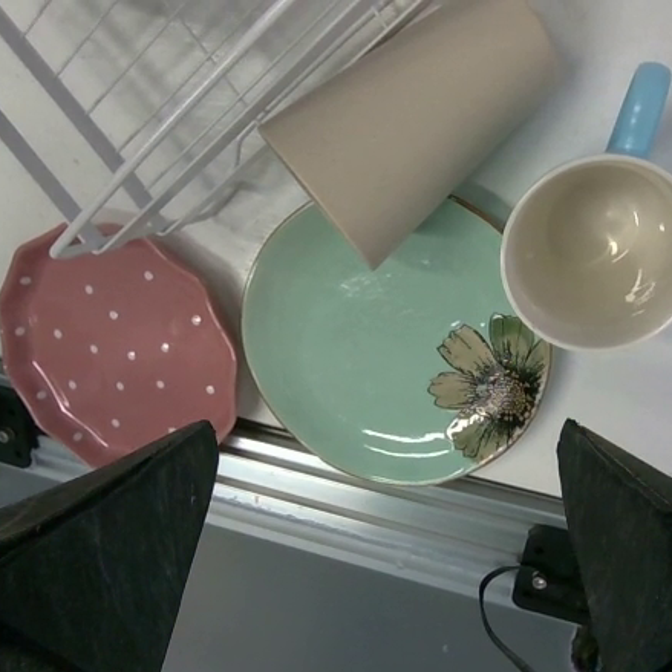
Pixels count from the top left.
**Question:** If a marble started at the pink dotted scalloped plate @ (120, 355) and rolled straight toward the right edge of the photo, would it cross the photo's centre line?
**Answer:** yes

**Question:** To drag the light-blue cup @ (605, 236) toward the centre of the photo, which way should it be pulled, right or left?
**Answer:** left

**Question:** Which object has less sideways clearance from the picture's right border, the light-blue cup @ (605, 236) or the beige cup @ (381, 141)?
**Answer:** the light-blue cup

